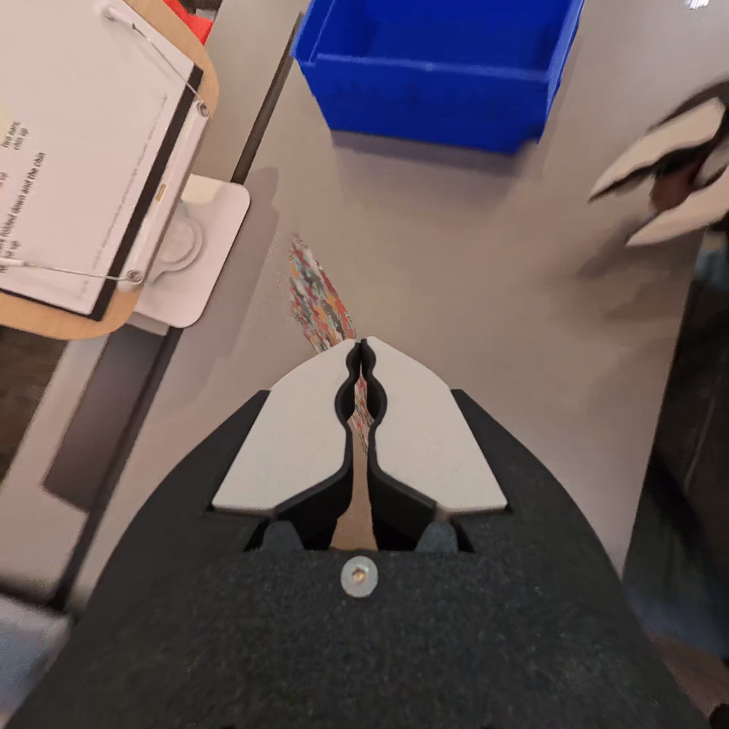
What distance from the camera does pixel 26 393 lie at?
1.323m

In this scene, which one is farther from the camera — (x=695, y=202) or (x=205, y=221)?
(x=205, y=221)

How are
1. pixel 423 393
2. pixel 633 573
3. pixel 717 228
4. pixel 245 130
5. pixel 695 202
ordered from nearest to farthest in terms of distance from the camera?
pixel 423 393, pixel 695 202, pixel 717 228, pixel 633 573, pixel 245 130

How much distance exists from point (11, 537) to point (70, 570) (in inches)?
4.38

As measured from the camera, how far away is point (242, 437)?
0.079 m

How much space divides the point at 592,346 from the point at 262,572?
15.58 inches

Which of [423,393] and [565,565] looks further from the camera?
[423,393]

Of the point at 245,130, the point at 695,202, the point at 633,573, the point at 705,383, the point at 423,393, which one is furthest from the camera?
the point at 245,130

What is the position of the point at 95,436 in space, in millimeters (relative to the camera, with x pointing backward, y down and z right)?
(-429, 100, -378)

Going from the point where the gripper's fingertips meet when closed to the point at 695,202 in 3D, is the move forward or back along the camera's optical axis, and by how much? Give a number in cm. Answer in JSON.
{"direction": "forward", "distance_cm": 8.8}

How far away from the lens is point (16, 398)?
1326 millimetres

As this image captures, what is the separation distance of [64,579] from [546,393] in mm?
643

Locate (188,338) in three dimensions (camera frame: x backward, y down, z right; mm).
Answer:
(-430, -36, -248)

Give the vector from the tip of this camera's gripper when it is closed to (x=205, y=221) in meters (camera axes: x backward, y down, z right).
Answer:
(-0.311, -0.203, -0.235)

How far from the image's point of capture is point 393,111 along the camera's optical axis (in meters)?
0.380

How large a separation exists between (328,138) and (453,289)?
294mm

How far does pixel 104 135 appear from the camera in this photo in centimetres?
27.9

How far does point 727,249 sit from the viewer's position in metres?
0.396

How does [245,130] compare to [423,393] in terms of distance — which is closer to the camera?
[423,393]

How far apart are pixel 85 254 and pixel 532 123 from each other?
0.474 metres

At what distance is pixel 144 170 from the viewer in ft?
0.988

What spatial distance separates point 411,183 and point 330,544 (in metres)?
0.463

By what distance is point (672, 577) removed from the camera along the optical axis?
371mm

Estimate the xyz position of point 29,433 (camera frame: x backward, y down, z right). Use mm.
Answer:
(-450, 101, -492)

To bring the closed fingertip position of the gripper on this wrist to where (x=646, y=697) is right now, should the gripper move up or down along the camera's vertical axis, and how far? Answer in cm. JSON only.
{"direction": "down", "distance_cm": 5.2}

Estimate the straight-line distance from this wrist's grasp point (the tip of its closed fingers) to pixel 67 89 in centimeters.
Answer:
35.5

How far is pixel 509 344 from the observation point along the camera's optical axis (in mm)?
352
